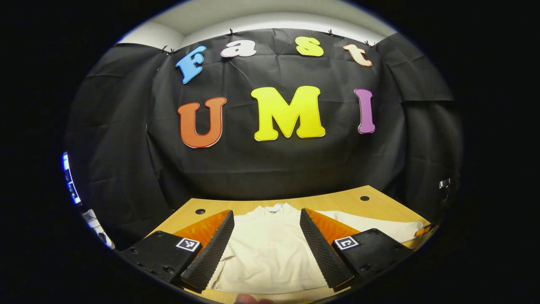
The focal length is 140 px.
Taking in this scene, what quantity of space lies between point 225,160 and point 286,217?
1.370 ft

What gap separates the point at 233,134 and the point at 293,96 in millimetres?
361

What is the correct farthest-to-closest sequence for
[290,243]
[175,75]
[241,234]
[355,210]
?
[175,75] > [355,210] > [241,234] > [290,243]

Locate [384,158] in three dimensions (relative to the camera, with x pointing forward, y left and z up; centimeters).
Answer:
(63.0, -73.8, -3.6)

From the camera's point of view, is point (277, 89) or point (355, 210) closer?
point (355, 210)

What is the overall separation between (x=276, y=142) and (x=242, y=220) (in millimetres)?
410

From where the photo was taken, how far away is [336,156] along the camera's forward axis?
633 millimetres

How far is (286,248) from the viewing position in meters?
0.281

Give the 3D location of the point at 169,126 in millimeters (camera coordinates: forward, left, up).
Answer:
(615, 581, 186)

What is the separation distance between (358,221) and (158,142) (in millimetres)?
1079

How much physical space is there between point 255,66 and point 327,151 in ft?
2.084

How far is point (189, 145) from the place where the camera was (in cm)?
64.1

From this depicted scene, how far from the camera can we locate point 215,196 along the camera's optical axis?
686mm

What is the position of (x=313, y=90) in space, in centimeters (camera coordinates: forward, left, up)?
(58.4, -22.3, 36.3)

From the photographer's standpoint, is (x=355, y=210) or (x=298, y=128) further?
(x=298, y=128)

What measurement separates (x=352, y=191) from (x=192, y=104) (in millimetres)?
1031

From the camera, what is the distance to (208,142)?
639mm

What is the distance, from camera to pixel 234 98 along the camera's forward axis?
0.606 metres

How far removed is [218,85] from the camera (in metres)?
0.607

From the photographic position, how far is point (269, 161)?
2.106ft

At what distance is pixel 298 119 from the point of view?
0.611 metres

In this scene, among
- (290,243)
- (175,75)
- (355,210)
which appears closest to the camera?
(290,243)
